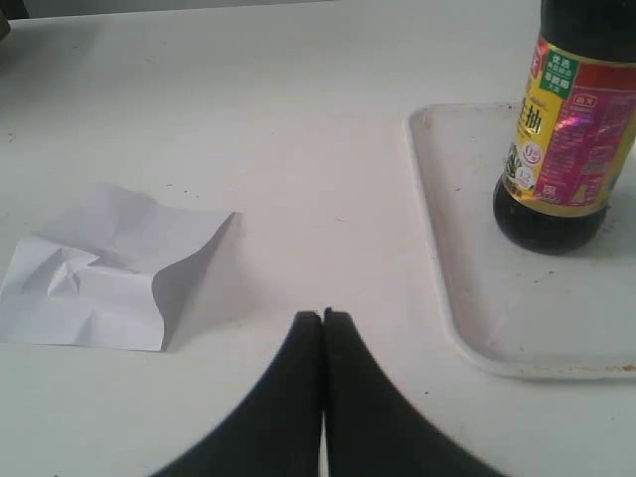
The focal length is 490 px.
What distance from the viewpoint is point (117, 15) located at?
648 millimetres

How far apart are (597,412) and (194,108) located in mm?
392

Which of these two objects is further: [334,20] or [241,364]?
[334,20]

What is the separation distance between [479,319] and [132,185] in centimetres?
26.8

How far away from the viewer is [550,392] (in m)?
0.25

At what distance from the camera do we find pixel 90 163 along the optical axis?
1.322 feet

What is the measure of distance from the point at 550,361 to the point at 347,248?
0.13 m

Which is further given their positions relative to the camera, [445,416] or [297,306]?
[297,306]

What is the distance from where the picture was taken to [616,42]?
0.22m

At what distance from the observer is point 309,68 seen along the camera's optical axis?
52.2cm

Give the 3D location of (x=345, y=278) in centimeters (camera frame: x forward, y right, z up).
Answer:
(30.4, 1.8, -3.9)

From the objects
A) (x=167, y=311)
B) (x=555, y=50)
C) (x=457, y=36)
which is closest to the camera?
(x=555, y=50)

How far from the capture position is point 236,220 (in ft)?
1.14

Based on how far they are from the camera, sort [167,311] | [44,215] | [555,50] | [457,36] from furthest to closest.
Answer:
1. [457,36]
2. [44,215]
3. [167,311]
4. [555,50]

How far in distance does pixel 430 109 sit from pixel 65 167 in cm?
31.5

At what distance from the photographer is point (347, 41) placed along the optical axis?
0.57 m

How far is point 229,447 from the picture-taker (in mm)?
67

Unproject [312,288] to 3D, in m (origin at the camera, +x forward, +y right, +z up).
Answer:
(0.299, -0.002, -0.044)

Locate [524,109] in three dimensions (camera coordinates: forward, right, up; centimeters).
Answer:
(27.4, 11.6, 5.9)

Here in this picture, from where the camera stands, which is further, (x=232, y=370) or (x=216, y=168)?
(x=216, y=168)

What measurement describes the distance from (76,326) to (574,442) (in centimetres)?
26.6

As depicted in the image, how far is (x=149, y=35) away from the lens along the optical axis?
0.60 metres

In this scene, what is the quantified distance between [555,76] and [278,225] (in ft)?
0.62
